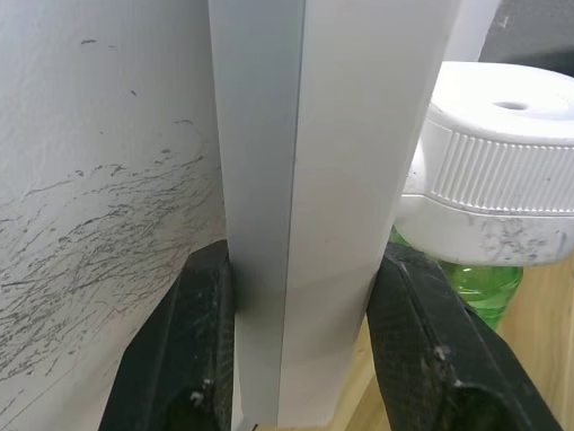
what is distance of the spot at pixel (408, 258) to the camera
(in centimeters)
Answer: 8.0 centimeters
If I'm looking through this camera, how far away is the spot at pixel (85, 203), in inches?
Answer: 3.6 inches
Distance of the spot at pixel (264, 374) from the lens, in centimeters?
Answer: 10.2 centimeters
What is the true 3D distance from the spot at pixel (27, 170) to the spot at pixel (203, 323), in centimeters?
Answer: 4.5 centimeters
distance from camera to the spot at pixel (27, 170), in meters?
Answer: 0.078 meters
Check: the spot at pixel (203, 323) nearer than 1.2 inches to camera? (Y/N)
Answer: N
